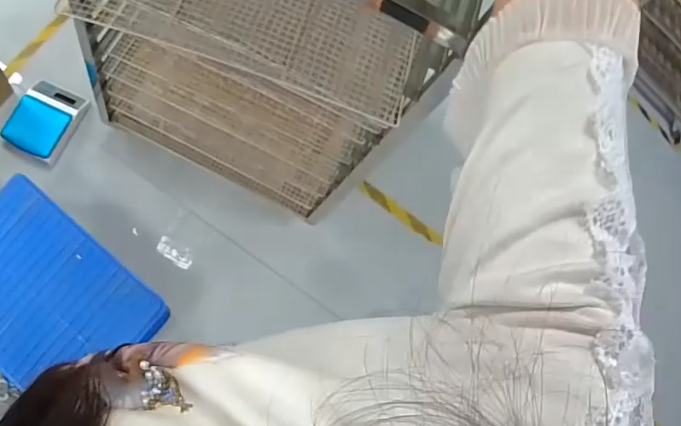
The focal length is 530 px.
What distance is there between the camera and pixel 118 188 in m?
1.310

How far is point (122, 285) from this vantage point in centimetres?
107.6

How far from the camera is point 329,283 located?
4.538 feet

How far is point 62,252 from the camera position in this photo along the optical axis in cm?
103.7

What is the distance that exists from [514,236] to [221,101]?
3.228ft

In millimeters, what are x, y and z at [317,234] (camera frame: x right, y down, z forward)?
(-59, 55, 1374)

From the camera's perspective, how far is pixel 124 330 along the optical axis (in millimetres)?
1057

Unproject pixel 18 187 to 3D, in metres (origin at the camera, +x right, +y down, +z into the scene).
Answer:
(-0.726, -0.060, 1.034)

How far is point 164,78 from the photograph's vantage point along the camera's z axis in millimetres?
1113

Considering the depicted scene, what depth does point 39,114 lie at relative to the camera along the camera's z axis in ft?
4.074

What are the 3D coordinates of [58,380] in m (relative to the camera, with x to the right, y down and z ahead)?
(-0.160, 0.100, 0.263)

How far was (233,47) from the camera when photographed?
75.2 cm

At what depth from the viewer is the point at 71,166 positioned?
127.8cm
